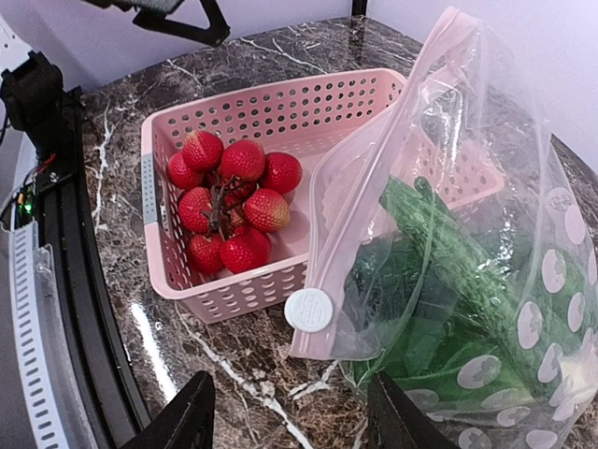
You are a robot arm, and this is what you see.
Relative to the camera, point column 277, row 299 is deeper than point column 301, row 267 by 4.2 cm.
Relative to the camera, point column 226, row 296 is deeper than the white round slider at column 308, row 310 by 10.4 cm.
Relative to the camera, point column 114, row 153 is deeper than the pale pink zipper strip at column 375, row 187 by 26.4 cm.
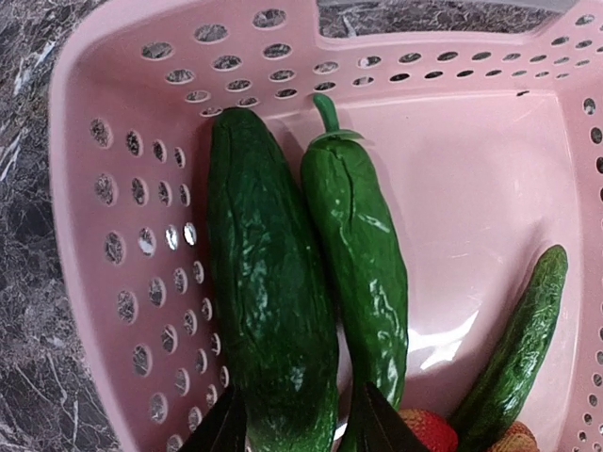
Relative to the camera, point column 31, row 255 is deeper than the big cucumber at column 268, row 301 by 5.3 cm.
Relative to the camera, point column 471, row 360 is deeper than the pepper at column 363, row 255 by 3.3 cm.
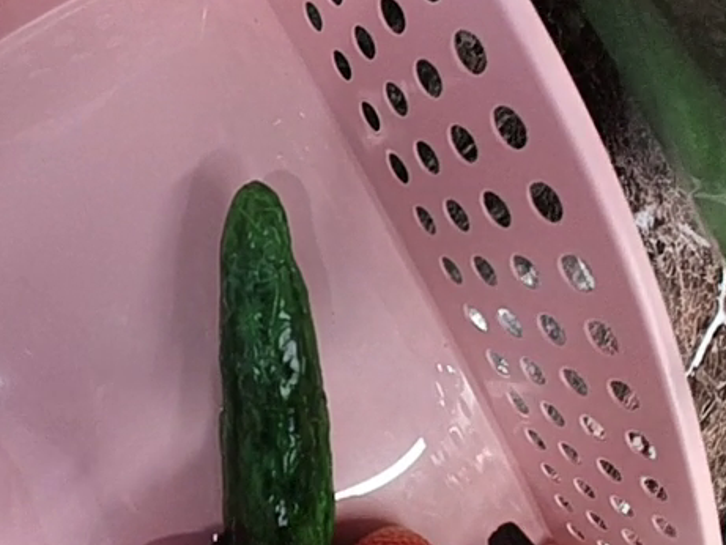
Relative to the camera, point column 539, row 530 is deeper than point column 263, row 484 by 6.1 cm.
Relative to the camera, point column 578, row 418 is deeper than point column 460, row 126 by 2.1 cm.
